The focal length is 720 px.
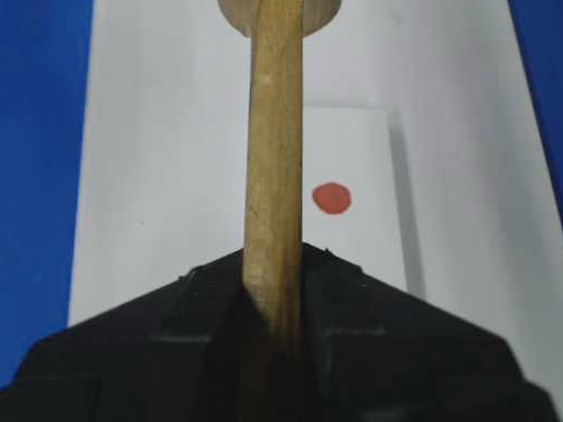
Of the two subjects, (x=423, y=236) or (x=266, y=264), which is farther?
(x=423, y=236)

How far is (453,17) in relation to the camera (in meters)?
0.383

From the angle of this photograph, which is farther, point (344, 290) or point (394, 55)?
point (394, 55)

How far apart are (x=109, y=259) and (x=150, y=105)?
8.1cm

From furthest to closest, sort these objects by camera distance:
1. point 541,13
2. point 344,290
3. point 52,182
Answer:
point 541,13 → point 52,182 → point 344,290

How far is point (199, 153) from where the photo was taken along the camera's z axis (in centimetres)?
33.4

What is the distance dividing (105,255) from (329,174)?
0.103 m

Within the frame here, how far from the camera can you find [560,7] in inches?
15.39

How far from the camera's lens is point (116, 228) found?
0.314m

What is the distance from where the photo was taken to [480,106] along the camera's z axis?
358 millimetres

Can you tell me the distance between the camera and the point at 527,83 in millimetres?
368

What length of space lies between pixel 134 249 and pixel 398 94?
15.1 centimetres

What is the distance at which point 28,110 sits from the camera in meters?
0.339

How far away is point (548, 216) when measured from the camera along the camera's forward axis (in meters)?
0.332

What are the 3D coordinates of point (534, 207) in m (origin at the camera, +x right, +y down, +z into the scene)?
(0.118, -0.002, 0.334)

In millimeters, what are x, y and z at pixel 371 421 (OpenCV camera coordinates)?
(9, 20, 69)

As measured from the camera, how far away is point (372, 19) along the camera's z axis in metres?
0.378

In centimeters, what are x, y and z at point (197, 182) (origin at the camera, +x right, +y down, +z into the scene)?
(-3.8, -1.3, 32.7)

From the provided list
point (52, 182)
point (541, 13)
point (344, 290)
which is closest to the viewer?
point (344, 290)

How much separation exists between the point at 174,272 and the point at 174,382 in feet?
0.775

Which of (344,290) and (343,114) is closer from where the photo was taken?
(344,290)

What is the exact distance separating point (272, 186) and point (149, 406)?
5.7 cm

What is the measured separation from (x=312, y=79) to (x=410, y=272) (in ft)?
0.361
